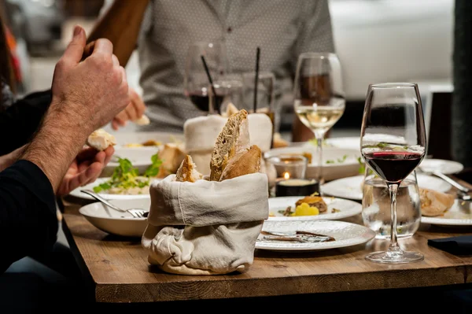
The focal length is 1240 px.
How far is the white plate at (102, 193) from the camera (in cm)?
207.7
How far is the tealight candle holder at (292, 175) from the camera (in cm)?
201.8
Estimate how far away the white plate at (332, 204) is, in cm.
189.4
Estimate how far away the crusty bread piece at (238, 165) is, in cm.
159.2
